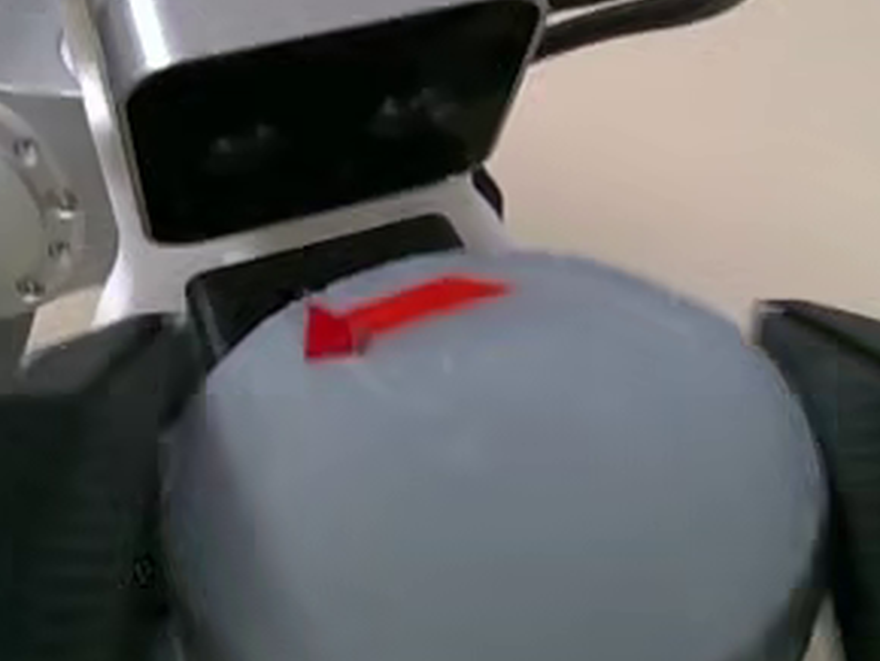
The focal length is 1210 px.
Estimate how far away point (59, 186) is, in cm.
20.4
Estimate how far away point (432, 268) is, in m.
0.098
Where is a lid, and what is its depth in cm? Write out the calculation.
Pixel: (493, 510)
Opposite edges: (168, 541), (817, 541)
Apparent size = 817 − 168 = 649 px
Physical size ≈ 4.4 cm
Distance = focal length × physical size / apparent size = 1210 × 4.4 / 649 = 8.2 cm
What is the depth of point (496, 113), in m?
0.128
